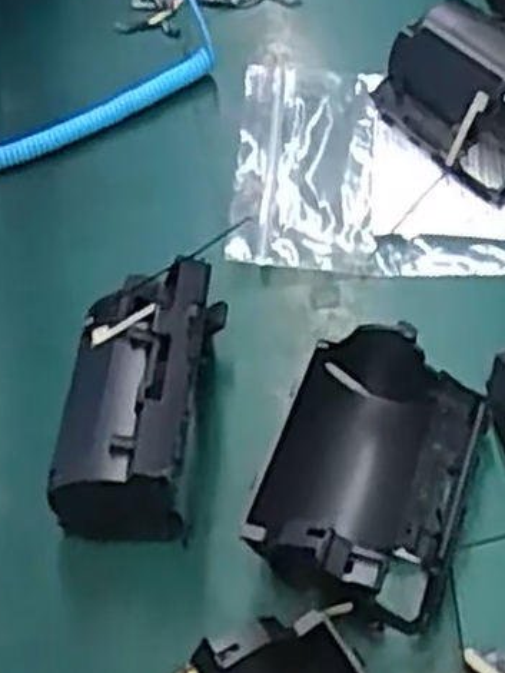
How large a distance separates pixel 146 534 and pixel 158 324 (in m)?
0.06

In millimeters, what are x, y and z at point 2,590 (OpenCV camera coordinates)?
(-69, 69, 297)

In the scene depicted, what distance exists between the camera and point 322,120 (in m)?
0.38

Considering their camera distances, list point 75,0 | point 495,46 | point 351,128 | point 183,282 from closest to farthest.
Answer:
point 183,282 < point 495,46 < point 351,128 < point 75,0

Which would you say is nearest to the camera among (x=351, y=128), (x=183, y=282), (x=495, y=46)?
(x=183, y=282)

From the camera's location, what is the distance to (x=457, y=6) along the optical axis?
35.2cm

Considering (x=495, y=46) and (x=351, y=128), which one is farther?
(x=351, y=128)

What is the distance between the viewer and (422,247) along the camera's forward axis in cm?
34.0

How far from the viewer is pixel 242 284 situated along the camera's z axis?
1.136 ft

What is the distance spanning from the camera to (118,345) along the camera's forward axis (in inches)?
11.52

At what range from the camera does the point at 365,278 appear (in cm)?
33.9

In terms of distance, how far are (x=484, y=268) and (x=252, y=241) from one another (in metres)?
0.08

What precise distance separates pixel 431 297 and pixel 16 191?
16.6 centimetres

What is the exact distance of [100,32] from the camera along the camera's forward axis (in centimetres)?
42.4

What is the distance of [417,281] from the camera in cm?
33.6

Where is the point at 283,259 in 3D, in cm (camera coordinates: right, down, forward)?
(1.1, -2.7, 34.2)

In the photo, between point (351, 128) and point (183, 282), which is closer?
point (183, 282)

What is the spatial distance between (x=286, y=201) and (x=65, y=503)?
0.433 feet

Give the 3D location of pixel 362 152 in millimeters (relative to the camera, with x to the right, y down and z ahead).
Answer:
(42, -70, 370)

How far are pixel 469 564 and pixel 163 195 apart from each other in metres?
0.18

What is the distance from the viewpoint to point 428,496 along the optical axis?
0.942ft

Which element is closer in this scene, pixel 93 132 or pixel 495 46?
pixel 495 46
